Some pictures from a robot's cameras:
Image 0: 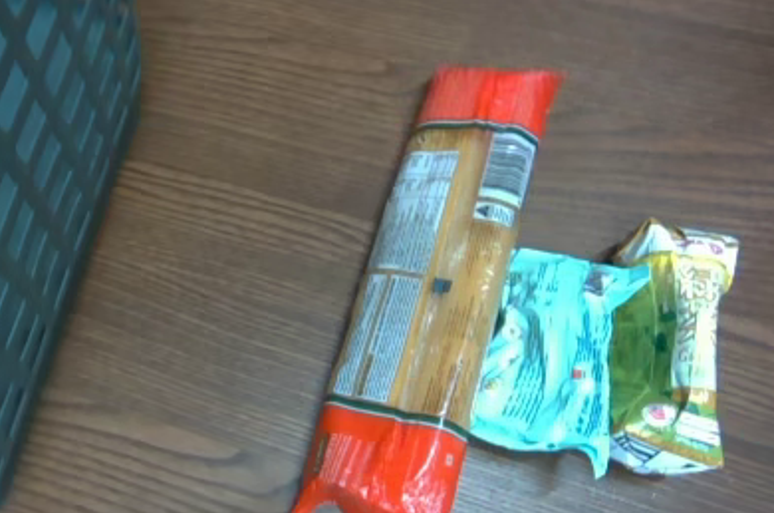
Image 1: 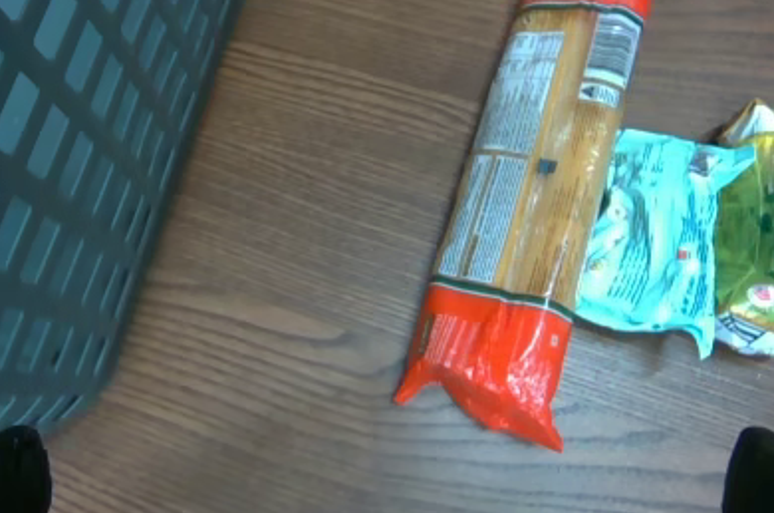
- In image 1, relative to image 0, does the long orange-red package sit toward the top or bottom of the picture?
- top
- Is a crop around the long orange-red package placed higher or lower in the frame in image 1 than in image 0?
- higher
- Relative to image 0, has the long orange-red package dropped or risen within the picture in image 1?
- risen
